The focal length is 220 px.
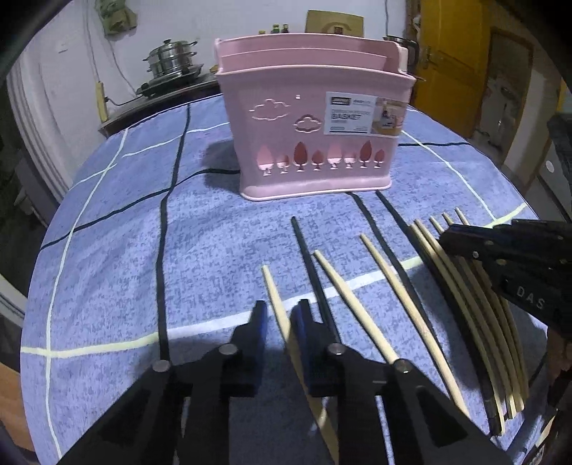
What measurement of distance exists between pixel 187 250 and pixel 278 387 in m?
0.112

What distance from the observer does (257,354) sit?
8.0 cm

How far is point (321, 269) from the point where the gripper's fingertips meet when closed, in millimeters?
35

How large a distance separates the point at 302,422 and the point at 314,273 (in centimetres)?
9.2

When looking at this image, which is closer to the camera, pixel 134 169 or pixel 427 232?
pixel 427 232

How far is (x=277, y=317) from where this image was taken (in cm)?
12.4

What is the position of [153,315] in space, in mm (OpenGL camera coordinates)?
(-87, -44, -124)

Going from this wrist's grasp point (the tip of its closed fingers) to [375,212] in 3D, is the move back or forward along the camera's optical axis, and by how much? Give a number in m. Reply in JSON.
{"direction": "forward", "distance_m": 0.037}

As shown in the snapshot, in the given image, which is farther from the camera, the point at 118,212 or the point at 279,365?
the point at 118,212

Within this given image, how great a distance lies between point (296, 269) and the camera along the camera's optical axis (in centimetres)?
14.2

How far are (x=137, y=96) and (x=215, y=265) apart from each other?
1551mm

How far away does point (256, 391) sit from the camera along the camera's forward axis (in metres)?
0.068

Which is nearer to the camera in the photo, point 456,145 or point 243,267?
point 243,267

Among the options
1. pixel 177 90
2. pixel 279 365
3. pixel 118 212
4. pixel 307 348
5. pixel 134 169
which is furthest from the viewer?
pixel 177 90

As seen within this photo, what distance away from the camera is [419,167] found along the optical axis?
0.206 meters

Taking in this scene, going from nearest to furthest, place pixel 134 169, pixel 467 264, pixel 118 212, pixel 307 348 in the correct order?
1. pixel 307 348
2. pixel 467 264
3. pixel 118 212
4. pixel 134 169

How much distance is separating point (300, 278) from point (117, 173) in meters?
0.316

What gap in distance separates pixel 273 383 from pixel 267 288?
58 millimetres

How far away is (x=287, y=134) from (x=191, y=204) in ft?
0.335

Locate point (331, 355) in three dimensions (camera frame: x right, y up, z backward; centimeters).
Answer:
(1.7, -3.8, -7.2)

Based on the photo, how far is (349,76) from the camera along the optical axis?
10.5 cm

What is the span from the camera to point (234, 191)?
0.190 m

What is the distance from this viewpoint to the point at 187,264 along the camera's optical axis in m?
0.145

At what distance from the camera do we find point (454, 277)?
5.01 inches

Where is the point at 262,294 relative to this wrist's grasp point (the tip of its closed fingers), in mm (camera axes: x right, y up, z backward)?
(-12, 8, -2)

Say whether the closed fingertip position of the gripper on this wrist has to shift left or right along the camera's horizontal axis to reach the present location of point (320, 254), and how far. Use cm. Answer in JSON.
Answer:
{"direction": "right", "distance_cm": 2.5}

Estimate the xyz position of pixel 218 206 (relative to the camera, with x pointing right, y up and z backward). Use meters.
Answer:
(-0.055, 0.037, -0.178)
